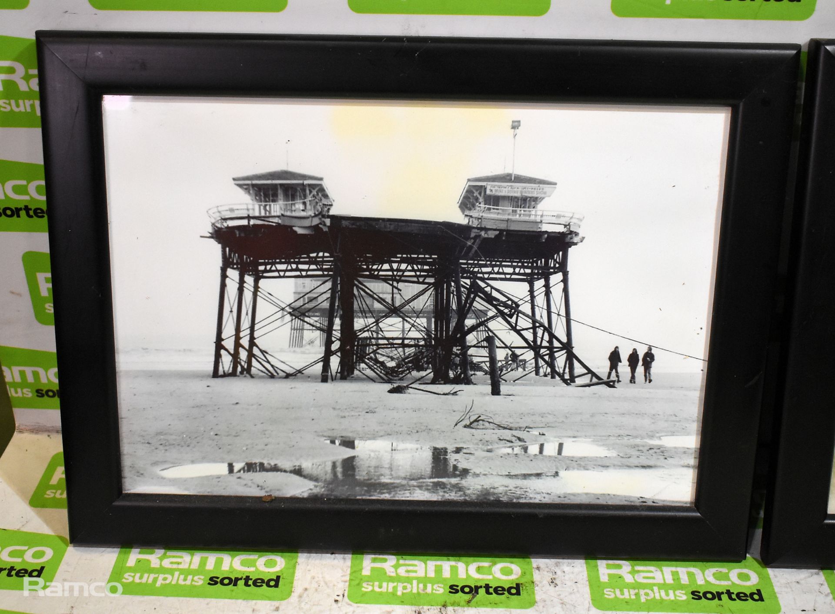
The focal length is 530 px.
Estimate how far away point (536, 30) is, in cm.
33.2
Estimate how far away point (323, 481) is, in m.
0.359
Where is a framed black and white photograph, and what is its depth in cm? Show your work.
Location: (412, 290)
Edges: (56, 283), (775, 295)
Span in pixels = √((775 - 56)² + (295 - 283)²) = 719 px
True span ≈ 47.4 cm
Depth = focal length · true span / span in pixels = 530 · 47.4 / 719 = 34.9 cm
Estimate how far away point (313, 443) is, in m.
0.359
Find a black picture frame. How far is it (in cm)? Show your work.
Location: (417, 78)
Edges: (54, 265), (773, 283)
Span in pixels = √((773 - 54)² + (283 - 265)²) = 719 px
True span ≈ 44.6 cm
Depth = focal length · true span / span in pixels = 530 · 44.6 / 719 = 32.9 cm
